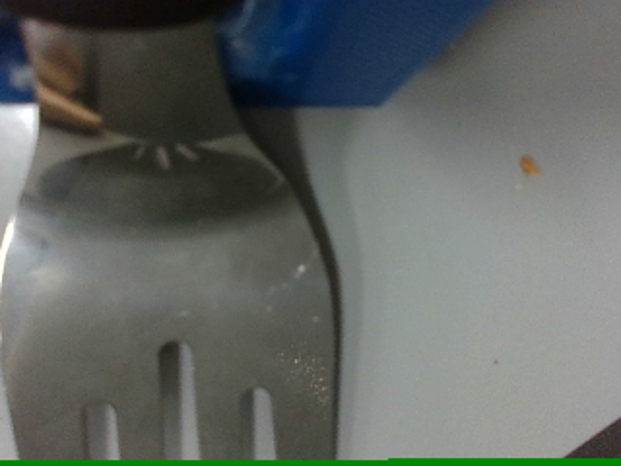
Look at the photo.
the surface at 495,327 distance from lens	8.8 cm
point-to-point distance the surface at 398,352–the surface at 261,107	4.0 cm
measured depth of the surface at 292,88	7.1 cm
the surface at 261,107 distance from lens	7.5 cm
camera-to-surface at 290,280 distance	7.9 cm
